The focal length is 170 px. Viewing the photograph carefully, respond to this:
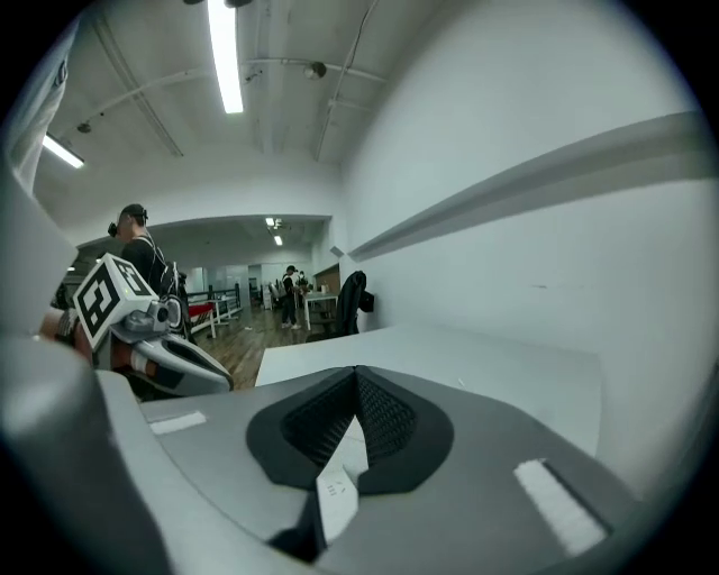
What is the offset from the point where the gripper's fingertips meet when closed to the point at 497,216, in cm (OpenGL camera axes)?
(73.5, 41.3, -61.1)

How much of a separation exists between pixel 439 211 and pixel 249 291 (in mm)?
5898

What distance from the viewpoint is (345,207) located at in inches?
104.01

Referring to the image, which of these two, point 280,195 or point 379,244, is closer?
point 379,244

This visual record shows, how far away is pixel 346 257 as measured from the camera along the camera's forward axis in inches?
113.60

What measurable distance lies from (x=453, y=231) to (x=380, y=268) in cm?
110.6

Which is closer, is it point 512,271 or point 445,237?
point 512,271

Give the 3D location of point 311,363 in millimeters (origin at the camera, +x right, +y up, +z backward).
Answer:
(-197, -324, -636)

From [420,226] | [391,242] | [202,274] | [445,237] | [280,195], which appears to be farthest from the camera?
[202,274]

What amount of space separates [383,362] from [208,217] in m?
3.139

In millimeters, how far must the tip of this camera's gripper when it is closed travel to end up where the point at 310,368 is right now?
579

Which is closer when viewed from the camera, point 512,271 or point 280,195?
point 512,271

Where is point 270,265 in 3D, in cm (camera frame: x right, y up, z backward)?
(-292.3, 59.4, -509.2)

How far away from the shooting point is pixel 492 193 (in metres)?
0.713

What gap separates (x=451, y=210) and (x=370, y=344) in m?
0.989

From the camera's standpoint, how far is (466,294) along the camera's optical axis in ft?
3.125

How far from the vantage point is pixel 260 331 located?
3.678 m

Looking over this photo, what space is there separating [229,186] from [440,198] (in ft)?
9.960

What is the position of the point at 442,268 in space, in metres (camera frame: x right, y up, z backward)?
(0.587, 0.107, -1.139)

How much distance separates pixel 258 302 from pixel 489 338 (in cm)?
602.7

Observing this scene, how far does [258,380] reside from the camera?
0.487m

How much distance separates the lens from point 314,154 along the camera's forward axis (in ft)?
8.401

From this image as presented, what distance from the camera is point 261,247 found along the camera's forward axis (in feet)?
16.299

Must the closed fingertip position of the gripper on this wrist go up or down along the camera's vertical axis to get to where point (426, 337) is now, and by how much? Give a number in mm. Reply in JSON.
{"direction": "down", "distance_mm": 228}

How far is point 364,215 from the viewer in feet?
6.398

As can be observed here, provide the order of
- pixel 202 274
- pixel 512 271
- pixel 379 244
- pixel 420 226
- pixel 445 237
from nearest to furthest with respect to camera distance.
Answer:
pixel 512 271, pixel 445 237, pixel 420 226, pixel 379 244, pixel 202 274

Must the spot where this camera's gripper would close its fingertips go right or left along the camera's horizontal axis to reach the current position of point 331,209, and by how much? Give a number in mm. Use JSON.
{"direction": "left", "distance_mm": 476}
